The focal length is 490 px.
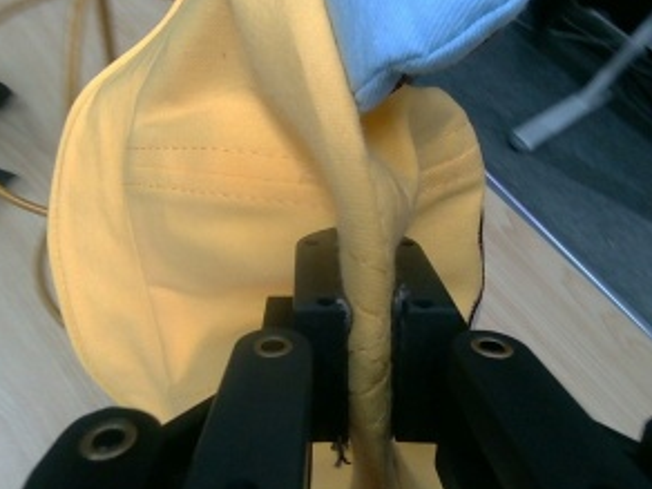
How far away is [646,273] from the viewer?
1.32m

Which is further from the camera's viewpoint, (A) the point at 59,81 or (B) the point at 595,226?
(B) the point at 595,226

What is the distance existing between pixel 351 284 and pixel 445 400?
0.03 metres

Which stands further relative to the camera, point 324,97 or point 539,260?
point 539,260

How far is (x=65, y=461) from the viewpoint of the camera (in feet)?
0.17

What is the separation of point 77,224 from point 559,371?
0.40 metres

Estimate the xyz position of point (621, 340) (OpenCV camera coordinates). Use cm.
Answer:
(27.2, 8.9, 45.6)

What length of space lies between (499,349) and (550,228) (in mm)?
1375

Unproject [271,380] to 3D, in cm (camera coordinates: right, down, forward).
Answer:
(-0.7, 1.8, 6.4)

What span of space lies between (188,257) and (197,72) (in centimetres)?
5.6

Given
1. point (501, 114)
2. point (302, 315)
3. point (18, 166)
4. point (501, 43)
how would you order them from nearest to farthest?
point (302, 315)
point (18, 166)
point (501, 114)
point (501, 43)

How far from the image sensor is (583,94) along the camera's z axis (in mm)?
1536

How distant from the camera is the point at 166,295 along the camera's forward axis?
16.0 cm

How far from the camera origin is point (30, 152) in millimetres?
415

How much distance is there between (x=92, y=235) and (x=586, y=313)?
0.44m

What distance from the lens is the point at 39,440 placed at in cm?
31.0

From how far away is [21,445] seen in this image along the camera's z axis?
307 mm

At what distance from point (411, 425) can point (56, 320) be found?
1.128ft

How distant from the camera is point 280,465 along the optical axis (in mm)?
51

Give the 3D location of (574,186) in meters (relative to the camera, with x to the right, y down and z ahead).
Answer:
(0.714, -0.167, 1.423)

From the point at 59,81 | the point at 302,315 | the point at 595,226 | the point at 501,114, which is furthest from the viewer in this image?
the point at 501,114

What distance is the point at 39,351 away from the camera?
0.34 meters

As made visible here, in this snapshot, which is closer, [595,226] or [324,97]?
[324,97]
